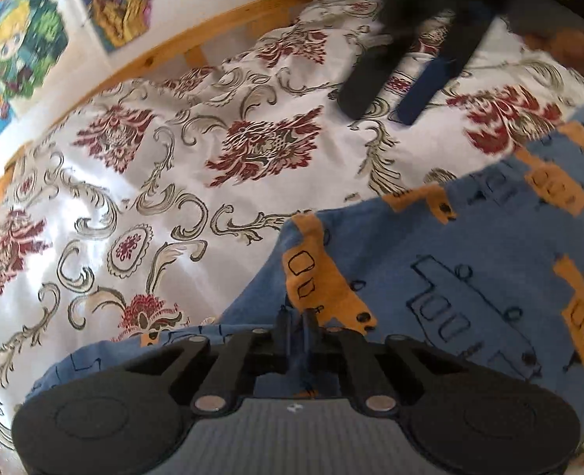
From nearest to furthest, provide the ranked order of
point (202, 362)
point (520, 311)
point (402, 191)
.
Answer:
point (202, 362) → point (520, 311) → point (402, 191)

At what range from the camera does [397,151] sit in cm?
23.9

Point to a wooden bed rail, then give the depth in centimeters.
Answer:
(168, 51), 56.7 centimeters

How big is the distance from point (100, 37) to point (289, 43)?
20.58 inches

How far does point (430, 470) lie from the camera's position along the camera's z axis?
0.114 ft

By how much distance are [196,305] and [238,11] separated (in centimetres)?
75.0

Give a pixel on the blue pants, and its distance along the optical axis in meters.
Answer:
(430, 274), 0.149 meters

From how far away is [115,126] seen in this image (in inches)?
16.47

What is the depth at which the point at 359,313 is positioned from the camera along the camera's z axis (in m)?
0.15

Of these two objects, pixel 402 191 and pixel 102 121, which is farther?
pixel 102 121

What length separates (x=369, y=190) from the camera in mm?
219

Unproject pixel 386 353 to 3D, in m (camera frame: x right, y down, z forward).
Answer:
(0.030, 0.037, 0.083)

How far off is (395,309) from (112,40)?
854mm

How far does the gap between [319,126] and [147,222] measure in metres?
0.23

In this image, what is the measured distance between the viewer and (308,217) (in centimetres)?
17.7

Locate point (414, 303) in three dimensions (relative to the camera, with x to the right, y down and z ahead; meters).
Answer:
(0.065, 0.035, 0.141)

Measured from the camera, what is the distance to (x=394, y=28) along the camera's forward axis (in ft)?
0.25

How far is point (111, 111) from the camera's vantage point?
1.448 feet

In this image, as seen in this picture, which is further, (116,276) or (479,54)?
(479,54)
